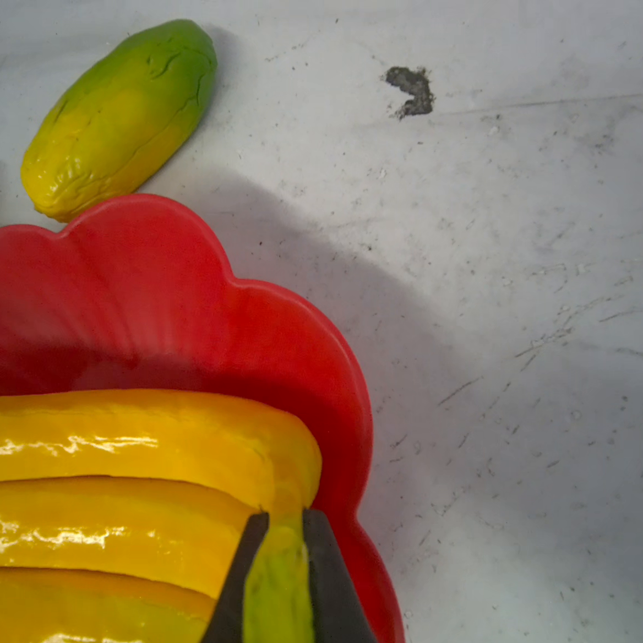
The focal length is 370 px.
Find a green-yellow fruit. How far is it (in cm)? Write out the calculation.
Position in the image: (125, 115)
Opposite edges: (35, 207), (207, 34)
Size in the image = √((207 − 35)² + (207 − 34)²) = 244 px
Actual size ≈ 12.0 cm
Depth = focal length × actual size / size in the image = 370 × 12.0 / 244 = 18.2 cm
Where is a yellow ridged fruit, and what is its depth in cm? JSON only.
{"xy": [147, 528], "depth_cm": 13.2}
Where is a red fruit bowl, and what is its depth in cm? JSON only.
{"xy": [107, 304], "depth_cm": 18.6}
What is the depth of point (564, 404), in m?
0.152
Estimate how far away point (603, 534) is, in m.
0.142
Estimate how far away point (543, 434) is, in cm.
15.2
